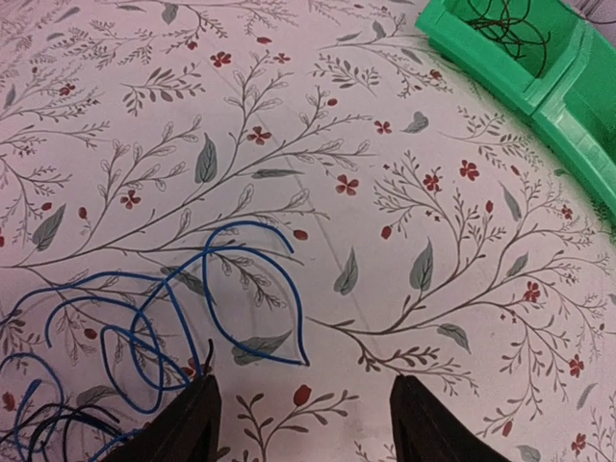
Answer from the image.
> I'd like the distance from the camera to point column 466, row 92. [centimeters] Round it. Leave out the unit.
24
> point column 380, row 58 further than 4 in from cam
Yep
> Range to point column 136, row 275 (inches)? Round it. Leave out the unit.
6
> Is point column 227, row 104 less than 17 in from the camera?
Yep
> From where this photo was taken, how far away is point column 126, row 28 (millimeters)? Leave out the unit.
226
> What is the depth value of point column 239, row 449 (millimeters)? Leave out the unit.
135
